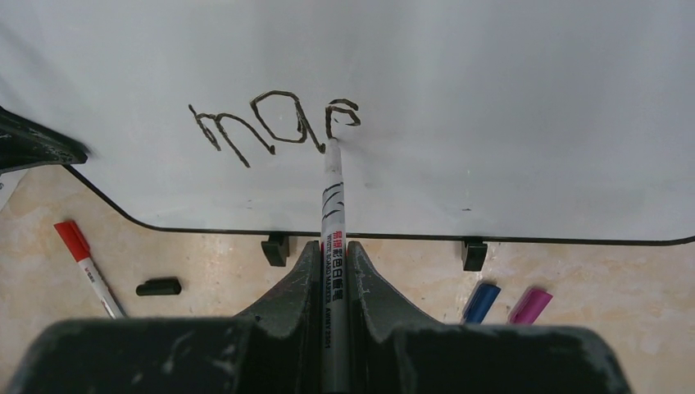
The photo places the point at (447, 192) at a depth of 215 millimetres.
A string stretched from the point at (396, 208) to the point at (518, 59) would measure 120 millimetres.
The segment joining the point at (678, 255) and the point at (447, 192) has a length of 188 millimetres.
